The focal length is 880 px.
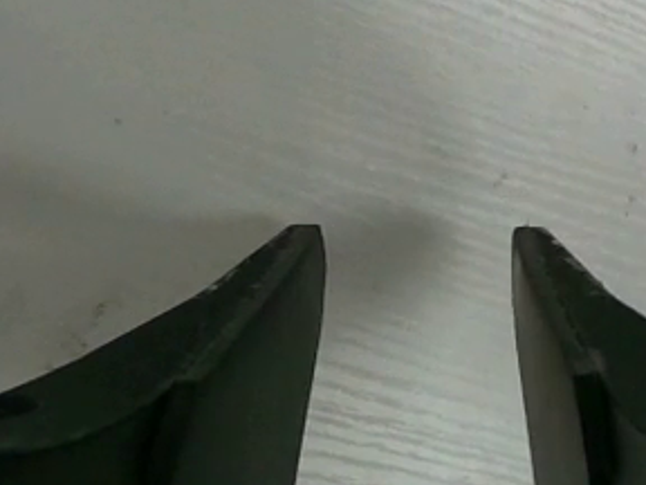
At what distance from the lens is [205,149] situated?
158 mm

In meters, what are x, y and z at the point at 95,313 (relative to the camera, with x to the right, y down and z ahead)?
(-0.039, 0.012, 0.163)

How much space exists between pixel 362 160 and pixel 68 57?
54mm

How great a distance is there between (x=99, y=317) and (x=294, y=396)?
0.049 meters

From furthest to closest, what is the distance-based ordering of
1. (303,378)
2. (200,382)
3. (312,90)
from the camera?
(312,90), (303,378), (200,382)

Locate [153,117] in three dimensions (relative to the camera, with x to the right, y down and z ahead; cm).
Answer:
(-2.9, -2.2, 15.5)

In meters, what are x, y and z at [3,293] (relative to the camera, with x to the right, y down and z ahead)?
(-0.054, 0.008, 0.159)

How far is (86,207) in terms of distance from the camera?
158mm

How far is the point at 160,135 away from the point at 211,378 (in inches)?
3.05

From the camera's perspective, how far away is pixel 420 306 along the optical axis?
17.3cm

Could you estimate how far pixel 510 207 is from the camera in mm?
171

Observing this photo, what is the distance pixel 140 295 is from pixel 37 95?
3.9 centimetres

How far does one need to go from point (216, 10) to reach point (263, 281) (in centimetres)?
5.8

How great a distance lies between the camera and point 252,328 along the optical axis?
103mm

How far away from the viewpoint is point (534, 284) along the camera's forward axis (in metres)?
0.113

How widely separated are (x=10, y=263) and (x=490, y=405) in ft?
0.311

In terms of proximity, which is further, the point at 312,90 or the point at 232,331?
the point at 312,90

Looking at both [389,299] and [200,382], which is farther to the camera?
[389,299]

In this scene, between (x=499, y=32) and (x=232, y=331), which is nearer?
(x=232, y=331)

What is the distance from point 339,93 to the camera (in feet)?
0.523

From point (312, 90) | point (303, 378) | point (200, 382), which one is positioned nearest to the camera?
point (200, 382)

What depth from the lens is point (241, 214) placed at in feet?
0.532

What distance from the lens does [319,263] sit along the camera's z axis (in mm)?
152
